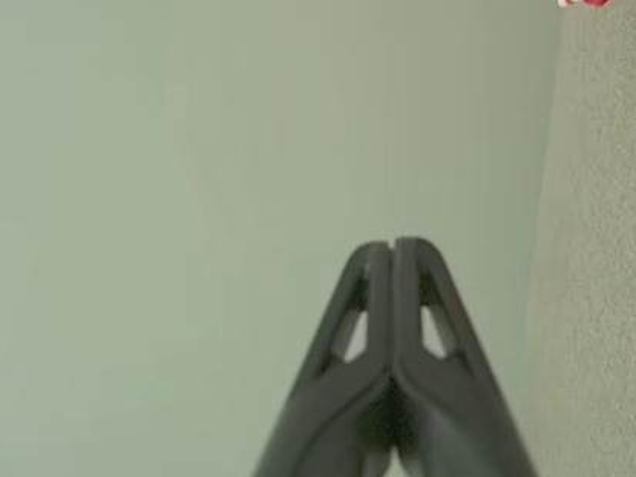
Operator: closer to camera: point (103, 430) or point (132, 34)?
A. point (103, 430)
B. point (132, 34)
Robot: B
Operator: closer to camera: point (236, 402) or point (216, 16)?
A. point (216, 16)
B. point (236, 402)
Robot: A
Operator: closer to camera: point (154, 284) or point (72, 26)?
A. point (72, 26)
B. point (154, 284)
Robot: A
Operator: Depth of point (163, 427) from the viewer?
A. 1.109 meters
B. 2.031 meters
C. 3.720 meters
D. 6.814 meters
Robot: A
